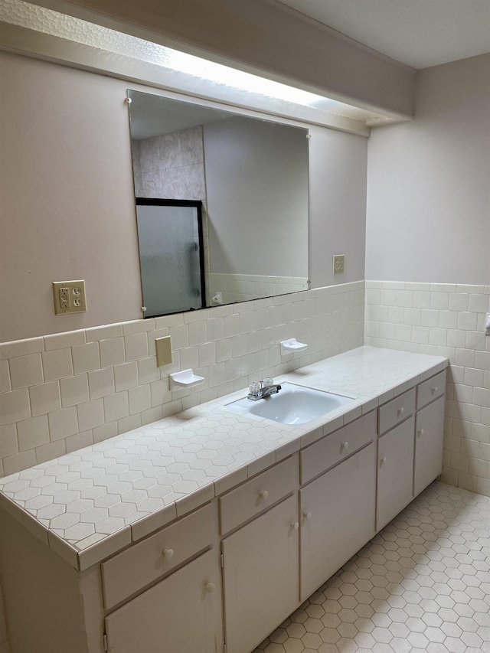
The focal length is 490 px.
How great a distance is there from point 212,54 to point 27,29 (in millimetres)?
589

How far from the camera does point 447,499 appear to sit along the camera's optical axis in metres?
2.98

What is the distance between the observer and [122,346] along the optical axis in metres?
1.92

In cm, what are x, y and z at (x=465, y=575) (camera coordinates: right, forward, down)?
(105, 235, 118)

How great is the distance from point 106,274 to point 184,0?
95cm

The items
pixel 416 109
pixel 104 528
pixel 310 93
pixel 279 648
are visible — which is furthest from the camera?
pixel 416 109

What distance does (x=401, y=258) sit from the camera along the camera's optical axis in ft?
10.2

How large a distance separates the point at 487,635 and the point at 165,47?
255 cm

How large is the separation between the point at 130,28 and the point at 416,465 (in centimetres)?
251

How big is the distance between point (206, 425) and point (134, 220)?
2.86ft

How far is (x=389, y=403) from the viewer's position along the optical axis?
2465mm

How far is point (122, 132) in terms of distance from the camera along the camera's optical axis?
1.86m

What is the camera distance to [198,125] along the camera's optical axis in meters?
2.15

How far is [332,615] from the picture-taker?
2131mm

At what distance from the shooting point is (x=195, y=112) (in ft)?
6.96

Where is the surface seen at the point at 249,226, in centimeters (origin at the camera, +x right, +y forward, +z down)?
(2, 252, -51)

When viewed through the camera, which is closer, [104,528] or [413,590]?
[104,528]

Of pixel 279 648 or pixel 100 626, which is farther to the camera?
pixel 279 648

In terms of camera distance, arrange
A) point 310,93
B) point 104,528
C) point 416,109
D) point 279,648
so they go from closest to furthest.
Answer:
point 104,528 → point 279,648 → point 310,93 → point 416,109

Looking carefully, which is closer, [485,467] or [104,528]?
[104,528]

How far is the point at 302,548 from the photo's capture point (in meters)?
2.01

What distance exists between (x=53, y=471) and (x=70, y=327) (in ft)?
1.63

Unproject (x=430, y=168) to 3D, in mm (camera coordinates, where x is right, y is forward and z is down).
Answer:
(1094, 2914, -934)
